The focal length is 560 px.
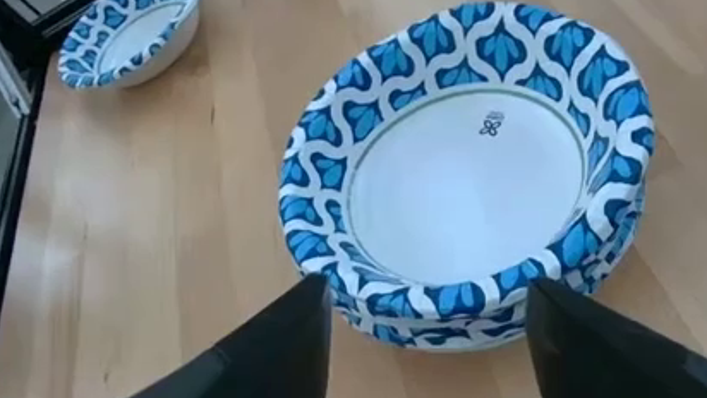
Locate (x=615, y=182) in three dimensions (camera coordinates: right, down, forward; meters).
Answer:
(0.108, -0.007, 0.226)

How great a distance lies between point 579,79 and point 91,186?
1.476ft

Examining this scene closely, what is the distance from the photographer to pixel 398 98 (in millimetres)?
345

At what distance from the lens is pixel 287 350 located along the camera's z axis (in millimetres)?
82

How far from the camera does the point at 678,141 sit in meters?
0.31

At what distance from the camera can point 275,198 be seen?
16.52 inches

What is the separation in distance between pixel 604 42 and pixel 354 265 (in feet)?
0.53

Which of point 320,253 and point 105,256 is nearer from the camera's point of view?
point 320,253

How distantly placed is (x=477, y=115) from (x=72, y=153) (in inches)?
17.74

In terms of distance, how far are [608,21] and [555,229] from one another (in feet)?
0.60

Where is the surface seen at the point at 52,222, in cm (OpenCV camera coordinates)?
(-28.7, 2.3, 53.6)

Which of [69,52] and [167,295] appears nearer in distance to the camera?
[167,295]

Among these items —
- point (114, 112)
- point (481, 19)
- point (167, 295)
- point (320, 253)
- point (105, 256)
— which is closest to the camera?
point (320, 253)

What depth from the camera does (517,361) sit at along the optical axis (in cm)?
27.6

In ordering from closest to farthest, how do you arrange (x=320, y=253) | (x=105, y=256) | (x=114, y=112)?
(x=320, y=253)
(x=105, y=256)
(x=114, y=112)

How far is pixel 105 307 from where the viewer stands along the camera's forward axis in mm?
435

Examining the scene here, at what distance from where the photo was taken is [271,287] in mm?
372

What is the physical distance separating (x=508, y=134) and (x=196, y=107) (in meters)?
0.33

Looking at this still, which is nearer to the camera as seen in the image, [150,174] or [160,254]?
[160,254]

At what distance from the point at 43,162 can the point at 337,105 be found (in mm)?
428

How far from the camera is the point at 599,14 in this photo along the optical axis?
382 millimetres

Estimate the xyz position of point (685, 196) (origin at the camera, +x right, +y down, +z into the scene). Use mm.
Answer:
(176, -1, 287)

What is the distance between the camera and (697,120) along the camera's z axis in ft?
1.01
